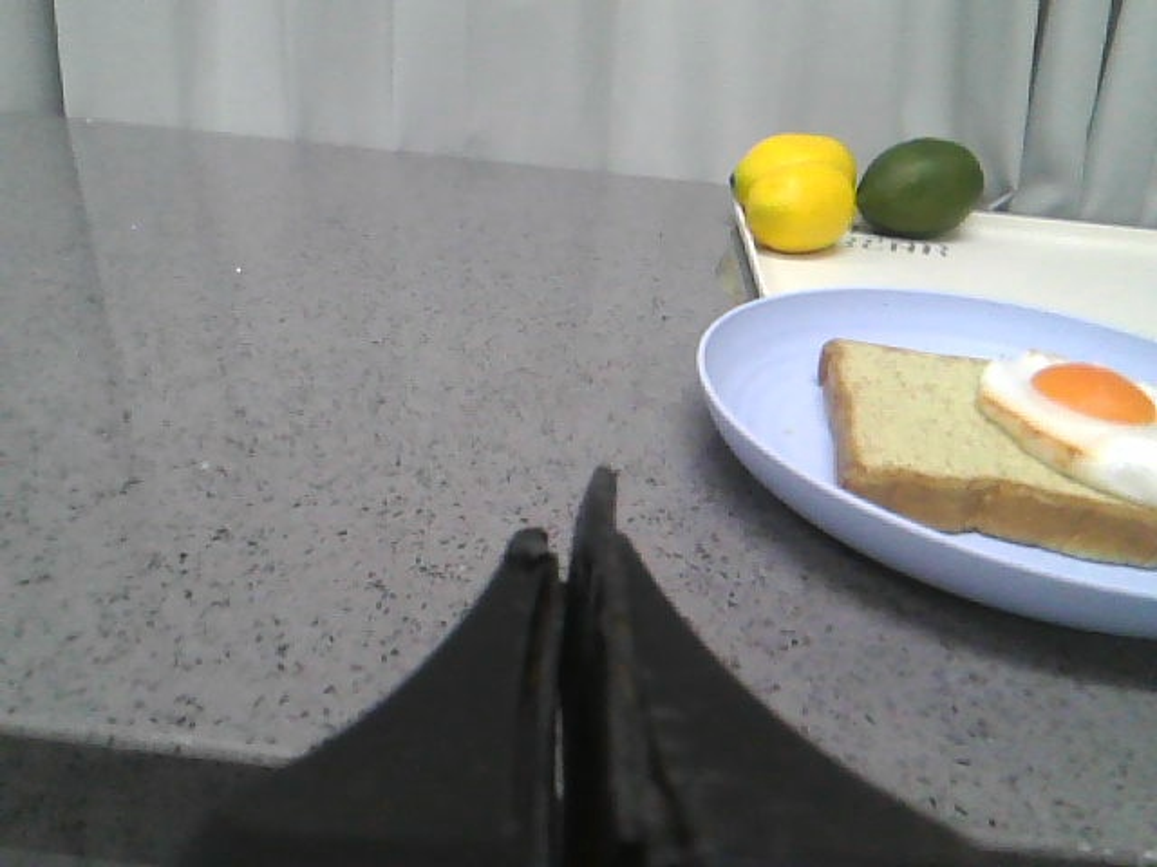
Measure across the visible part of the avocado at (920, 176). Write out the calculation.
True size: about 6.5 cm
Edges: (920, 139), (920, 237)
Size in the image = 237 - 139 = 98 px
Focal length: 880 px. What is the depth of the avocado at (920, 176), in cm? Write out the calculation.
Depth = focal length * true size / size in the image = 880 * 6.5 / 98 = 58.4 cm
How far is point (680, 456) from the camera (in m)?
0.320
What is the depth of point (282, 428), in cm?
31.6
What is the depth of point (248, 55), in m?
0.744
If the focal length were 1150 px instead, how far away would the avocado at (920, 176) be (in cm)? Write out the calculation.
Depth = focal length * true size / size in the image = 1150 * 6.5 / 98 = 76.3 cm
